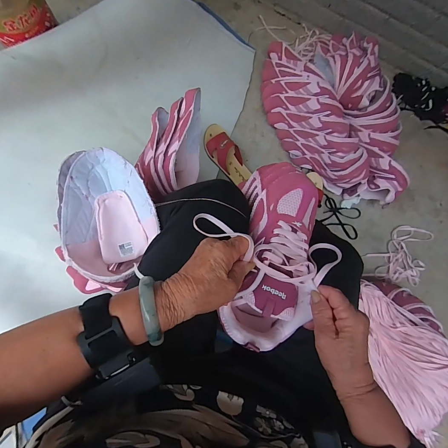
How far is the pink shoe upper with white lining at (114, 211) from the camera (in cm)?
45.6
